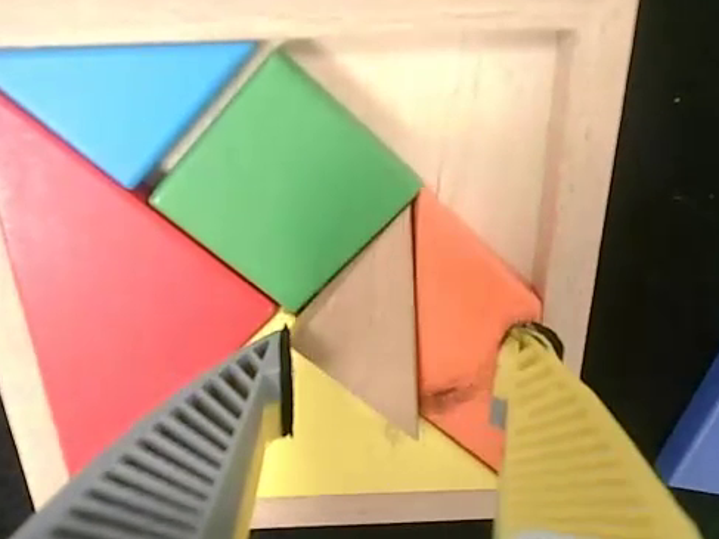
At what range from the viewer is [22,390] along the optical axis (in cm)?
13.9

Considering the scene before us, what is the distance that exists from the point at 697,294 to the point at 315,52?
0.293ft

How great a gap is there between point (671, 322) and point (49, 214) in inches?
4.90

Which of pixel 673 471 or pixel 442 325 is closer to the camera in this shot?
pixel 442 325

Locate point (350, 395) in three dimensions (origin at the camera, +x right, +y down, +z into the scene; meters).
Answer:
(-0.002, 0.027, 0.144)

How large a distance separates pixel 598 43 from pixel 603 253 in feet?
0.132

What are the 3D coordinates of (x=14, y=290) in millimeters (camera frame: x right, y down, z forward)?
(-68, 4, 129)

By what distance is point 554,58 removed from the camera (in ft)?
0.385

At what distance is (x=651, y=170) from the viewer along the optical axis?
126 mm

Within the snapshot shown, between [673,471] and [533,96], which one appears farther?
[673,471]

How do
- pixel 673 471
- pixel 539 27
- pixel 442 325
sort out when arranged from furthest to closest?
pixel 673 471, pixel 442 325, pixel 539 27

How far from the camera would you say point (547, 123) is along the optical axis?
12.2 centimetres

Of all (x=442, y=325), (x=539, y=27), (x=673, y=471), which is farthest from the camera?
(x=673, y=471)

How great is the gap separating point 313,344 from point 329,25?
0.193ft

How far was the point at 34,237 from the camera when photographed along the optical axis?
124 millimetres

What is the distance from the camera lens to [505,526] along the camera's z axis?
8.6 centimetres

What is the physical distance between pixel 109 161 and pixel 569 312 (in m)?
0.092

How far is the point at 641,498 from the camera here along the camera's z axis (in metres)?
0.087

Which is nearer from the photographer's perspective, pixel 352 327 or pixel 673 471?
pixel 352 327

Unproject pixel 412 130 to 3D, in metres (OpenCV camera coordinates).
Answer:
(0.010, -0.025, 0.122)

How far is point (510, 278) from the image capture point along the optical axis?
13.1 cm

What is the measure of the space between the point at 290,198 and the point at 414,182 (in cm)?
2.2

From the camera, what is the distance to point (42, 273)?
0.419ft
